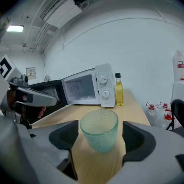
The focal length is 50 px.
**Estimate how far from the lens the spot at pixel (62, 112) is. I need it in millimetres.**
Looks like 376 millimetres.

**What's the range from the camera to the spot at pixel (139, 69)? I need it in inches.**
22.9 inches, roughly.

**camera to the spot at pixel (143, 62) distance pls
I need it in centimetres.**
53.1 centimetres.

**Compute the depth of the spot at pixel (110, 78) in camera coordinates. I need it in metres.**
0.250 metres.

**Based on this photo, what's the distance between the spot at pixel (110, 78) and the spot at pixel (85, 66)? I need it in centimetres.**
They're about 92.9 centimetres apart.

